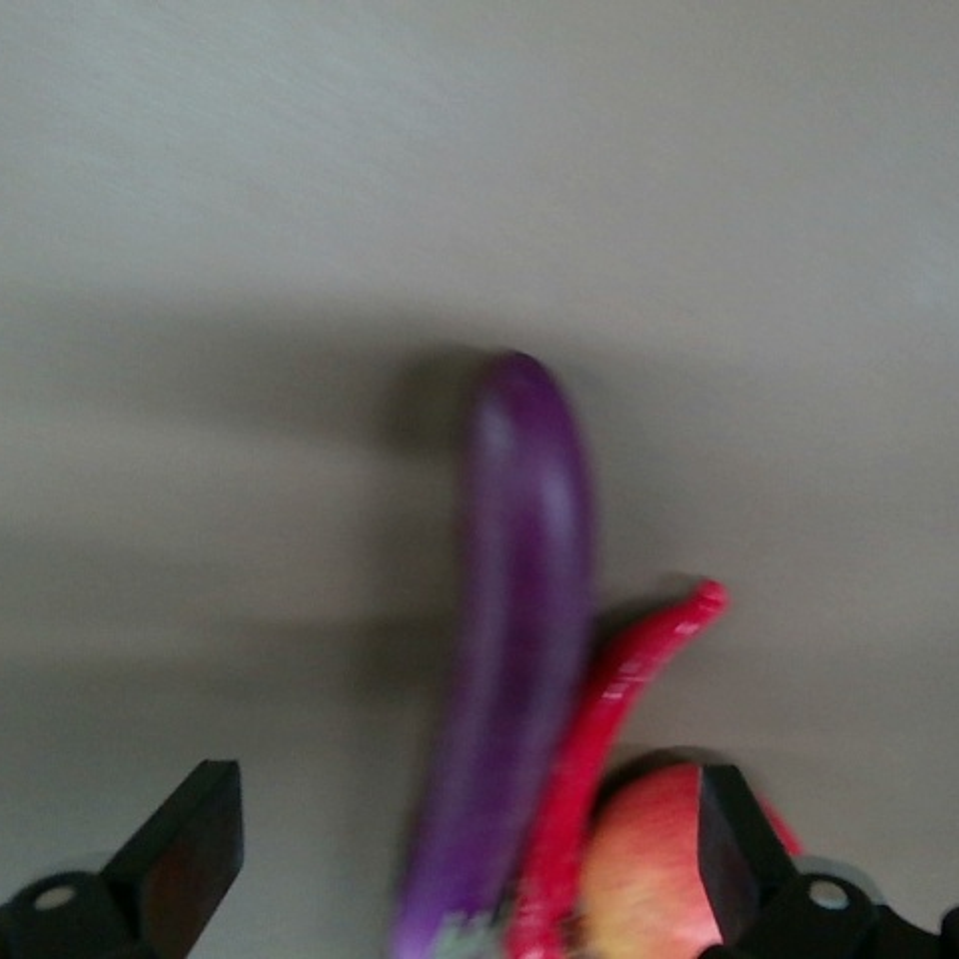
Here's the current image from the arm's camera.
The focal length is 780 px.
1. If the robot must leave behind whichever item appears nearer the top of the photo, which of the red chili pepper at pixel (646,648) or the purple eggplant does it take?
the red chili pepper
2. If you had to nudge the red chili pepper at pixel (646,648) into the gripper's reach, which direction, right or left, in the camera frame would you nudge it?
left
